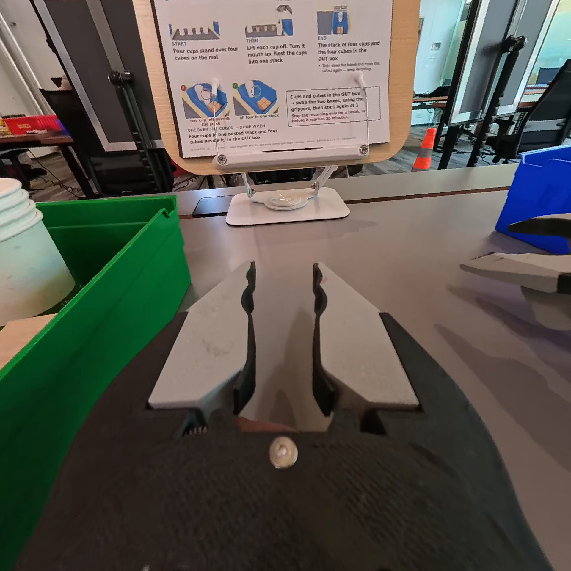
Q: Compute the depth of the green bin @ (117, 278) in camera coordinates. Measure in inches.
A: 6.1 in.
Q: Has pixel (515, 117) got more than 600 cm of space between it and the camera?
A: No.
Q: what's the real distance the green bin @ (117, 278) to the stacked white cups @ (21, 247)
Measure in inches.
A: 3.8 in.
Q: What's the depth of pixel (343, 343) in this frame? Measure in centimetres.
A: 8.0 cm.
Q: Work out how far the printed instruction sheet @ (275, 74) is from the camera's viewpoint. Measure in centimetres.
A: 30.3 cm.
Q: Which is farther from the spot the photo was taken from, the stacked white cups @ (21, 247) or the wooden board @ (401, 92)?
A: The wooden board.
